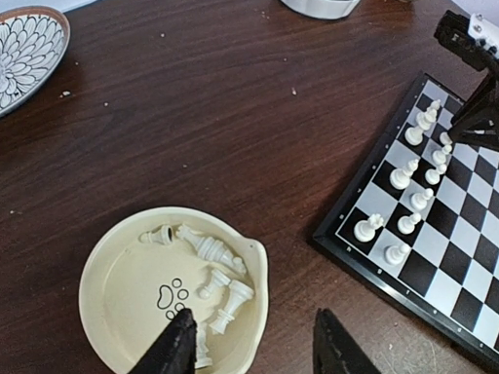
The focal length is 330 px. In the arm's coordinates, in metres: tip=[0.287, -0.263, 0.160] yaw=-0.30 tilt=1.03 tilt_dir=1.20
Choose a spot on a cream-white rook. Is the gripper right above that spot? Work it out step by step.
Cream-white rook: pixel (240, 293)
Spot straight below the gripper: (232, 338)
Error right in the image: about 0.005 m
Error up in the image: about 0.033 m
Image right, in the arm's axes = (cos(yaw), sin(yaw)) = (cos(-0.30), sin(-0.30)) = (0.955, -0.296)
Image up, in the arm's axes = (-sin(yaw), cos(yaw)) = (0.296, 0.955)
Move = error right * image right + error up * image up = 0.005 * (0.955, -0.296) + 0.033 * (0.296, 0.955) = (0.015, 0.030) m
Target = tip + move = (0.287, -0.263) + (0.015, 0.030) = (0.302, -0.233) m
Length of the move = sqrt(0.015^2 + 0.030^2) = 0.034 m
Lined up (within 0.02 m)? 0.034 >= 0.02, so no
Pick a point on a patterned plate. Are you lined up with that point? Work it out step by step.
Patterned plate: pixel (32, 35)
Spot straight below the gripper: (232, 338)
Error right in the image: about -0.283 m
Error up in the image: about 0.313 m
Image right, in the arm's axes = (cos(yaw), sin(yaw)) = (cos(-0.30), sin(-0.30)) = (0.955, -0.296)
Image up, in the arm's axes = (-sin(yaw), cos(yaw)) = (0.296, 0.955)
Move = error right * image right + error up * image up = -0.283 * (0.955, -0.296) + 0.313 * (0.296, 0.955) = (-0.178, 0.383) m
Target = tip + move = (0.287, -0.263) + (-0.178, 0.383) = (0.109, 0.120) m
Length of the move = sqrt((-0.178)^2 + 0.383^2) = 0.422 m
Lined up (within 0.02 m)? 0.422 >= 0.02, so no
